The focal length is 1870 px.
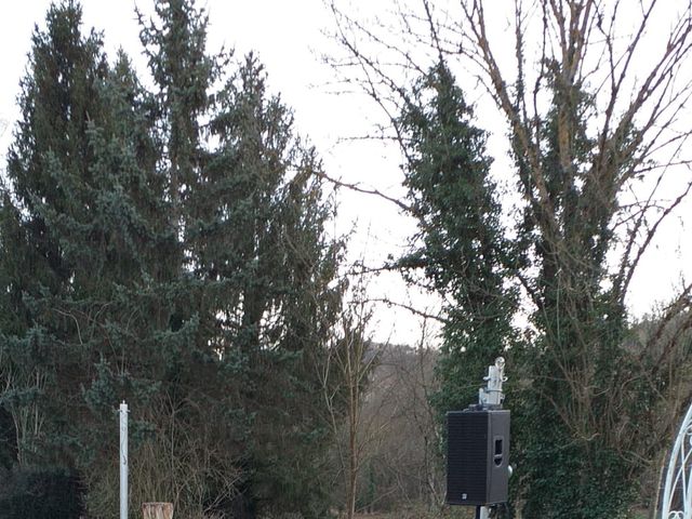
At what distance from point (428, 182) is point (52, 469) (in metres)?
8.70

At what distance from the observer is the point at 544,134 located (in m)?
27.8

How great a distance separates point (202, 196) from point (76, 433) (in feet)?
14.1

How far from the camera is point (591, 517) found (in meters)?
26.1

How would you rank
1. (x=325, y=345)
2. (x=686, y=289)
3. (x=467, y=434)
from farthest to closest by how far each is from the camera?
1. (x=325, y=345)
2. (x=686, y=289)
3. (x=467, y=434)

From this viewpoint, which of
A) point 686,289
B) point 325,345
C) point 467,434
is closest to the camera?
point 467,434

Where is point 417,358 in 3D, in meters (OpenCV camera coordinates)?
(1.33, 1.83, 34.53)

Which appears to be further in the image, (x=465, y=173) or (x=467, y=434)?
(x=465, y=173)

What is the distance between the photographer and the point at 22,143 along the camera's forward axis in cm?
3475

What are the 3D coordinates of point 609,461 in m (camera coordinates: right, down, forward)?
(3.66, 2.80, 25.95)

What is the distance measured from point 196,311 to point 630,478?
736cm

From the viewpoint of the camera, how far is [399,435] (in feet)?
129

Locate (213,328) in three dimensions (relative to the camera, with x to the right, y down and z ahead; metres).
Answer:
(-2.12, 1.10, 29.92)

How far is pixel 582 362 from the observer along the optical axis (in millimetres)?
25984

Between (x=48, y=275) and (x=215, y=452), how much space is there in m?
5.32

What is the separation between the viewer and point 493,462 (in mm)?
14930

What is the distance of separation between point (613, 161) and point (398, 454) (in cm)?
1469

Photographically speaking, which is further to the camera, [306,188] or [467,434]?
[306,188]

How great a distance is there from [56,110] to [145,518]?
16.6 metres

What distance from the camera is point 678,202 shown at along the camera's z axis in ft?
85.7

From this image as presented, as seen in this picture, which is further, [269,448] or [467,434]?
[269,448]

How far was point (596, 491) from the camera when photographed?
26.1 meters

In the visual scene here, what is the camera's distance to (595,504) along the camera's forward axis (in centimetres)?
2603
